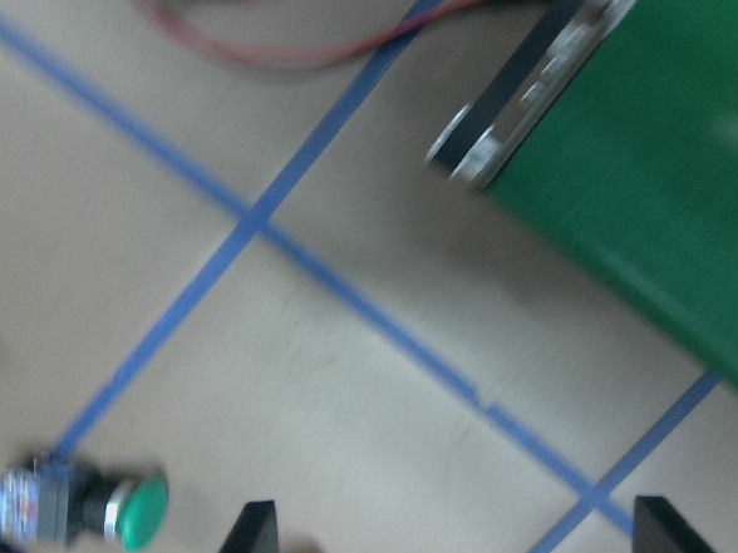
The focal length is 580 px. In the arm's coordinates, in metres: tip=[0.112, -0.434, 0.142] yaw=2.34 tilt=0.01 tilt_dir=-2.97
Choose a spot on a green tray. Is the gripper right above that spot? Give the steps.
Green tray: at (659, 172)
Going straight down, the gripper lands at: (428, 381)
Error right in the picture ≈ 0.088 m
Error up in the picture ≈ 0.100 m
Picture right, in the arm's axes = (cos(yaw), sin(yaw)) = (cos(2.34), sin(2.34)) = (-0.696, 0.718)
Picture up, in the arm's axes = (-sin(yaw), cos(yaw)) = (-0.718, -0.696)
Move = error right × picture right + error up × picture up = 0.088 × (-0.696, 0.718) + 0.100 × (-0.718, -0.696) = (-0.133, -0.006) m
New position = tip + move = (0.112, -0.434) + (-0.133, -0.006) = (-0.021, -0.440) m
Length of the move = √((-0.133)² + (-0.006)²) = 0.133 m
Lined up (within 0.02 m)? 0.133 ≥ 0.02, so no
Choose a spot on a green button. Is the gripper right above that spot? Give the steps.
Green button: at (143, 510)
Going straight down, the gripper lands at: (428, 381)
Error right in the picture ≈ -0.147 m
Error up in the picture ≈ -0.058 m
Picture right, in the arm's axes = (cos(yaw), sin(yaw)) = (cos(2.34), sin(2.34)) = (-0.696, 0.718)
Picture up, in the arm's axes = (-sin(yaw), cos(yaw)) = (-0.718, -0.696)
Move = error right × picture right + error up × picture up = -0.147 × (-0.696, 0.718) + (-0.058) × (-0.718, -0.696) = (0.144, -0.065) m
New position = tip + move = (0.112, -0.434) + (0.144, -0.065) = (0.256, -0.499) m
Length of the move = √(0.144² + (-0.065)²) = 0.158 m
Lined up (within 0.02 m)? 0.158 ≥ 0.02, so no
